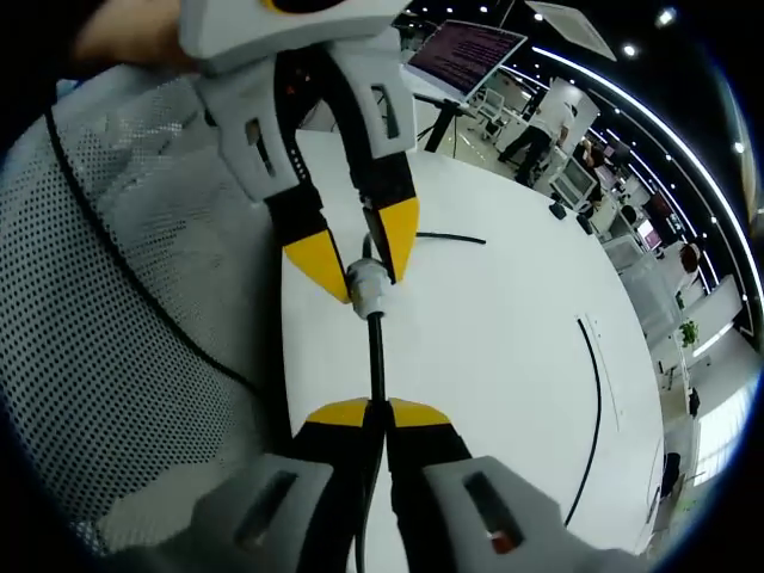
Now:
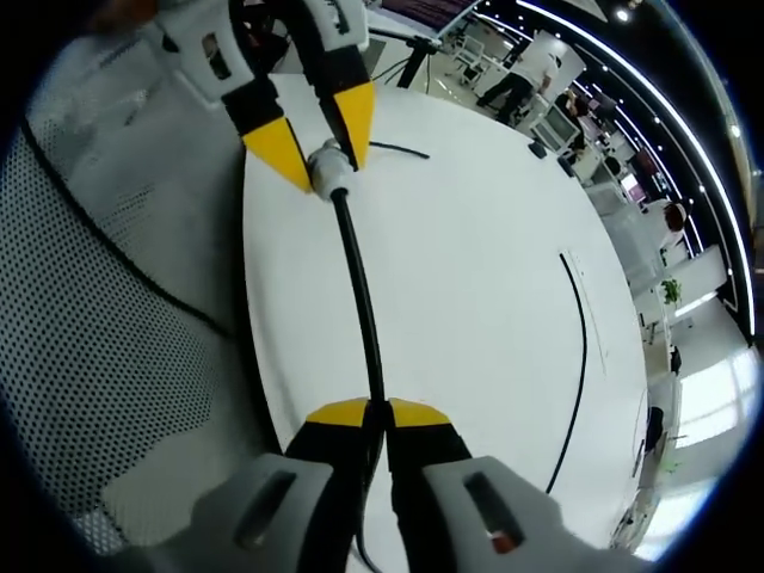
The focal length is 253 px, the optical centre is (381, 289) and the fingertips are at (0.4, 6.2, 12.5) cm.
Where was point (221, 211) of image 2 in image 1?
[258, 280]
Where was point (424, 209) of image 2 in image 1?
[454, 290]
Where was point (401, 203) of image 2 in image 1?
[433, 285]
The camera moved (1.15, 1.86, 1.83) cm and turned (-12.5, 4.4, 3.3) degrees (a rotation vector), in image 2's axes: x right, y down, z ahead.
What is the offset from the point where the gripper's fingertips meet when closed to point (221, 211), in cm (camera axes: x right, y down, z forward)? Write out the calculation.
Match in image 1: (258, 280)
Lens distortion: too large to triangulate
Estimated depth: about 19.3 cm
Right of the camera: about -15.0 cm
Down from the camera: about -7.2 cm
Offset = (right, down, depth) - fingertips = (-15.0, -7.2, 19.3) - (0.4, 6.2, 12.5) = (-15.4, -13.4, 6.8) cm
Between the fingers? no
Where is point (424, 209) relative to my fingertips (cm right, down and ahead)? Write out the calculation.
Match in image 1: (454, 290)
Lens distortion: too large to triangulate
Estimated depth: about 28.7 cm
Right of the camera: about 5.1 cm
Down from the camera: about -9.5 cm
Offset = (right, down, depth) - fingertips = (5.1, -9.5, 28.7) - (0.4, 6.2, 12.5) = (4.7, -15.7, 16.2) cm
Between the fingers? no
